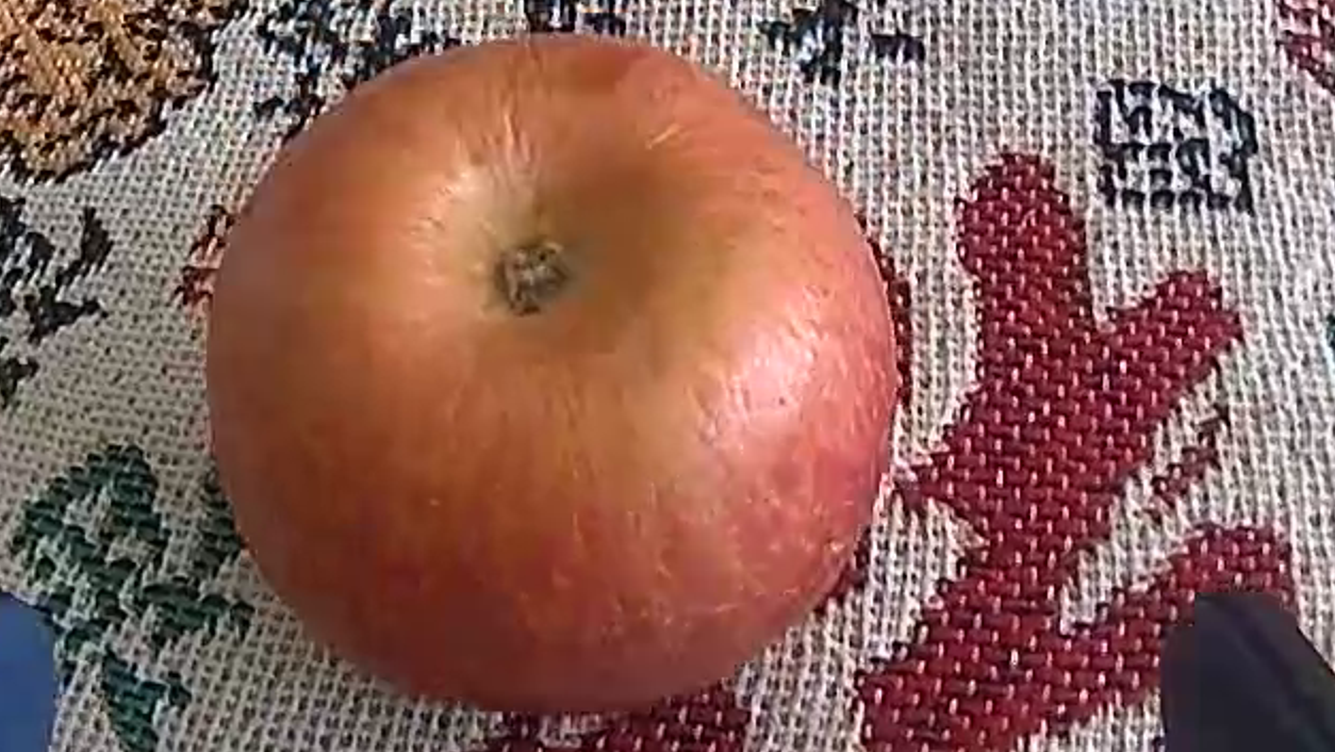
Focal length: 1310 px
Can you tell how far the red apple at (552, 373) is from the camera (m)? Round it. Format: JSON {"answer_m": 0.10}
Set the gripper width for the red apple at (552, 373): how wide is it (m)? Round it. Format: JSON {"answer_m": 0.06}
